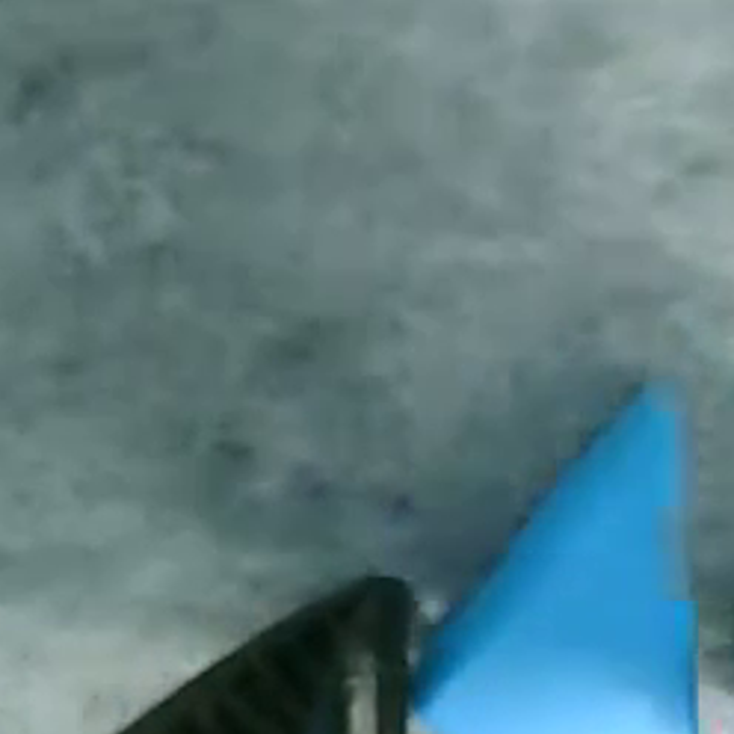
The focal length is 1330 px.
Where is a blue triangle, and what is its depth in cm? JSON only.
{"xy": [596, 587], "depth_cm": 11.0}
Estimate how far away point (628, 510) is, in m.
0.108
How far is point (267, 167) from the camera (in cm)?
10.6
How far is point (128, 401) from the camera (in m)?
0.111
